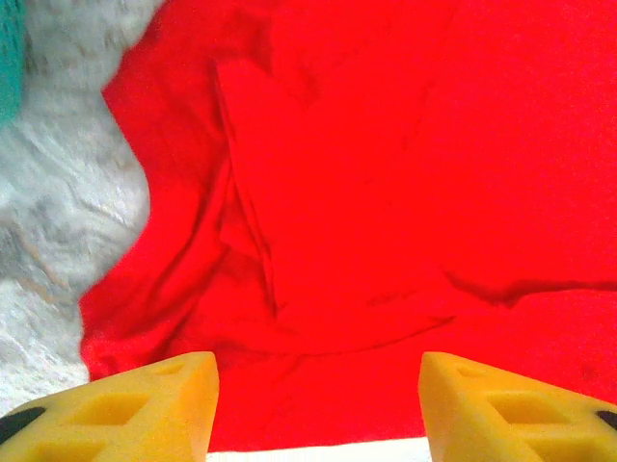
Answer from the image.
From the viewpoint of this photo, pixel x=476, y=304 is 10 inches away.
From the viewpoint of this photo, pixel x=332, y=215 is 9 inches away.
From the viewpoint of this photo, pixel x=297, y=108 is 9 inches away.
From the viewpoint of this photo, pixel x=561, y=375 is 11 inches away.
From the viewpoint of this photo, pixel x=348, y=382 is 9 inches away.
